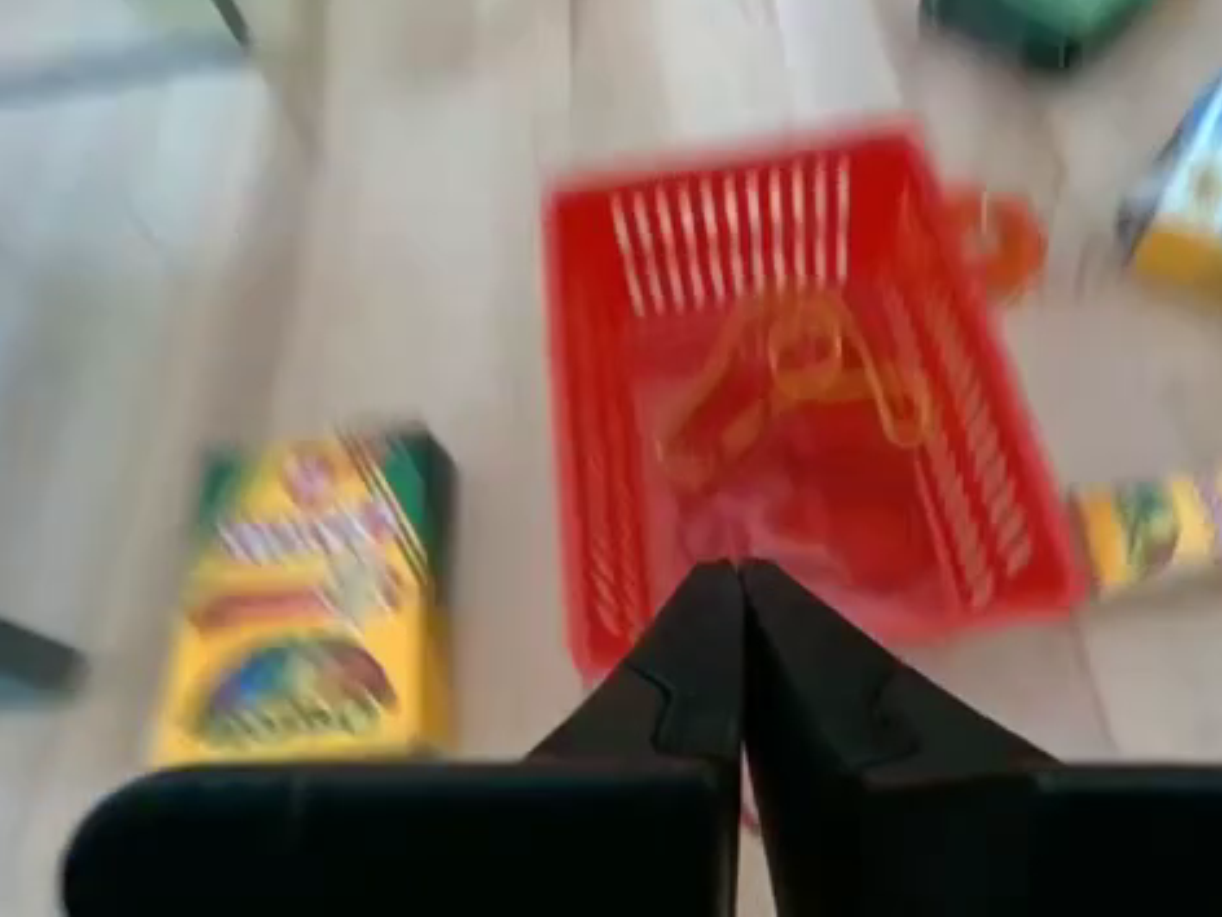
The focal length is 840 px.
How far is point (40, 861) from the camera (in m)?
0.238
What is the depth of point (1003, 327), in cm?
27.9
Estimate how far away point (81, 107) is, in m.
0.407
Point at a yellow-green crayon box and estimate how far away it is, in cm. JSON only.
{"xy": [306, 672], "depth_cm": 22.6}
